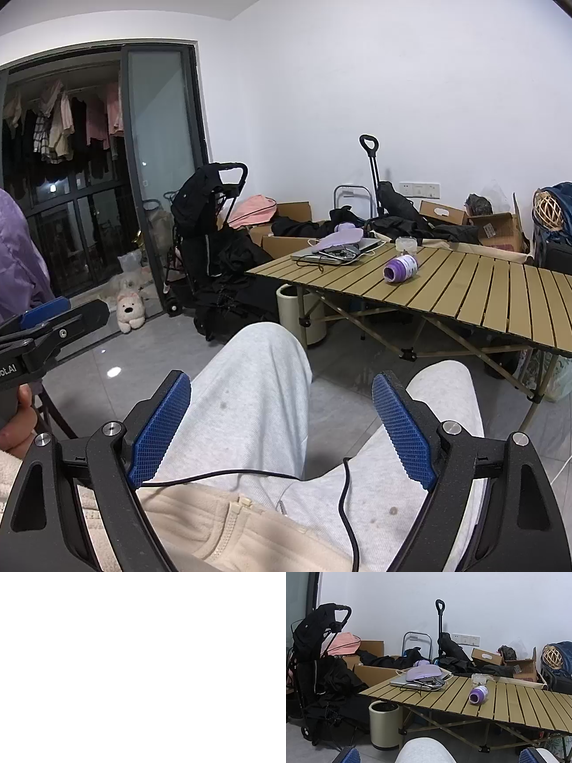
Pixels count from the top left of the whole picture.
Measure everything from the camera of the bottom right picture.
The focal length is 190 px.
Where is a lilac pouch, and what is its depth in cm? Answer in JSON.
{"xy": [424, 673], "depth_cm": 93.3}
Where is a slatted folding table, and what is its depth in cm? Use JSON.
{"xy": [533, 709], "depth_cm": 73.0}
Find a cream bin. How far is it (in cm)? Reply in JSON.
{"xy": [384, 725], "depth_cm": 110.7}
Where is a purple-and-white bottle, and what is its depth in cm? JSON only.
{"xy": [479, 695], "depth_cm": 73.2}
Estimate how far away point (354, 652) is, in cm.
166.2
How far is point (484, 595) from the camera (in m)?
1.466
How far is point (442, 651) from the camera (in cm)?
148.8
